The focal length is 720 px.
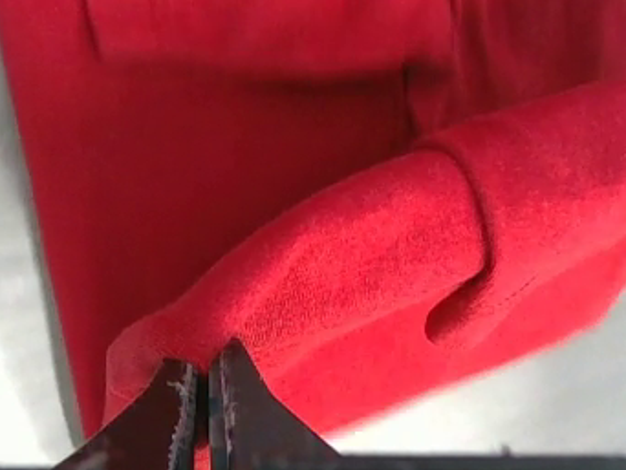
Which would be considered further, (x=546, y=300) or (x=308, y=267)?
(x=546, y=300)

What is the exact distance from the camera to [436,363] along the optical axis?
0.900 ft

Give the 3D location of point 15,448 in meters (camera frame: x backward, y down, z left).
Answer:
(-0.216, 0.068, 0.094)

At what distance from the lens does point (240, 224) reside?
0.738ft

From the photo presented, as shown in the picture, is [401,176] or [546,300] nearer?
[401,176]

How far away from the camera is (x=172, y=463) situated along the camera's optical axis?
0.080 m

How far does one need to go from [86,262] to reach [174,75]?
0.059 metres

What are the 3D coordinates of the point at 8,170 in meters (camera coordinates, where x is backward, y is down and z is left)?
(-0.187, -0.018, 0.083)

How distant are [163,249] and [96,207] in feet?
0.082

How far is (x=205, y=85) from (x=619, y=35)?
16.8 cm

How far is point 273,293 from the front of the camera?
148mm

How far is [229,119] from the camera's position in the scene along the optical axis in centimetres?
21.4

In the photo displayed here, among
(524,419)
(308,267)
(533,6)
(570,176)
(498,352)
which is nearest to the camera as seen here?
(308,267)

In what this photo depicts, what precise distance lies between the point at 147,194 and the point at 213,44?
4.6cm

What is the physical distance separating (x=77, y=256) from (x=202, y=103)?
5.7 cm

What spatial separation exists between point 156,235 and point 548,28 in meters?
0.159

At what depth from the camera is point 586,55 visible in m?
0.281

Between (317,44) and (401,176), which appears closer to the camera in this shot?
(401,176)

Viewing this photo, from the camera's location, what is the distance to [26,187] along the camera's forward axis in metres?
0.192

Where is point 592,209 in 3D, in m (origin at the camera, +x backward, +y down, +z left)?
(-0.183, -0.006, -0.067)

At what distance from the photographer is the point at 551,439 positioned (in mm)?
380

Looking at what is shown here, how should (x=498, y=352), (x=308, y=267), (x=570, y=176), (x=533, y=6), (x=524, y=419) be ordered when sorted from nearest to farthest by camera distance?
(x=308, y=267) < (x=570, y=176) < (x=533, y=6) < (x=498, y=352) < (x=524, y=419)

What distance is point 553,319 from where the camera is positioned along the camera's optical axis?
0.996ft
